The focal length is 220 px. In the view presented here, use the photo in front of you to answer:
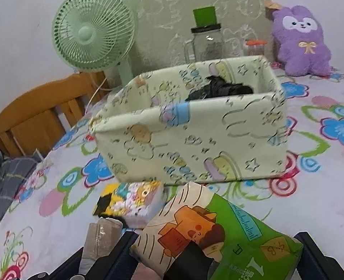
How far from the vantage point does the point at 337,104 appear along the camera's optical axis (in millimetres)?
306

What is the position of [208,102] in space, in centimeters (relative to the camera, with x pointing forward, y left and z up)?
(18.1, -2.9, 3.1)

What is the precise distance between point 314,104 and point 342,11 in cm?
41.5

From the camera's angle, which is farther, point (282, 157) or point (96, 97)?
point (96, 97)

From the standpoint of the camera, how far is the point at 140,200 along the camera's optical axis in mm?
217

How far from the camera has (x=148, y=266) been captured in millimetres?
89

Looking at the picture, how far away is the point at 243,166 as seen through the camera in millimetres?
211

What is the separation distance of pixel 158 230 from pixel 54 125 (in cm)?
93.6

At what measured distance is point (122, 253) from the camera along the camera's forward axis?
89 mm

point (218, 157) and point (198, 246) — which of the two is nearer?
point (198, 246)

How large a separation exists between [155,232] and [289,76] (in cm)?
48.8

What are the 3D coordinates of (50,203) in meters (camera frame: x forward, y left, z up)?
(0.306, 0.199, -0.089)

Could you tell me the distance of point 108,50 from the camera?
46.5cm

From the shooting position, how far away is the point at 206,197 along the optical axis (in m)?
0.111

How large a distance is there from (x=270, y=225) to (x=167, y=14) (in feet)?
2.042

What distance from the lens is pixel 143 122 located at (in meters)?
0.201

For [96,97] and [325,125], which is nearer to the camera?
[325,125]
